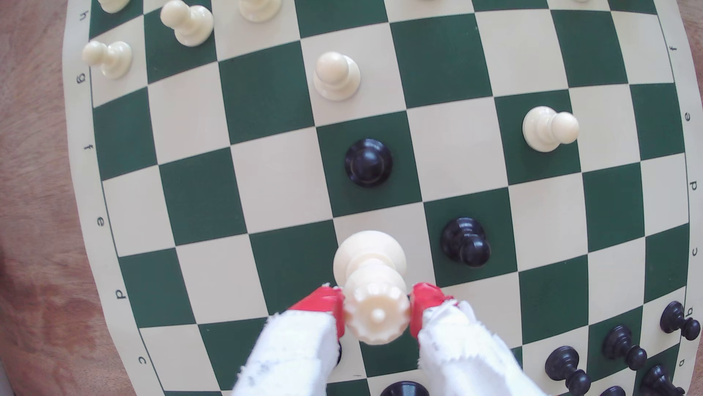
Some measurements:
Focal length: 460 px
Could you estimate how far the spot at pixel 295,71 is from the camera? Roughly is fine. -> Approximately 7 in.
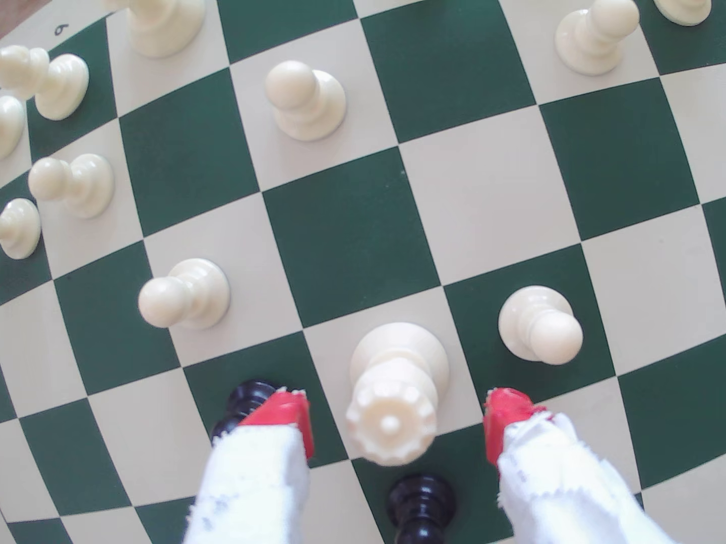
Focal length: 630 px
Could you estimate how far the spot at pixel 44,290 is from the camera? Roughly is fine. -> Approximately 6 in.
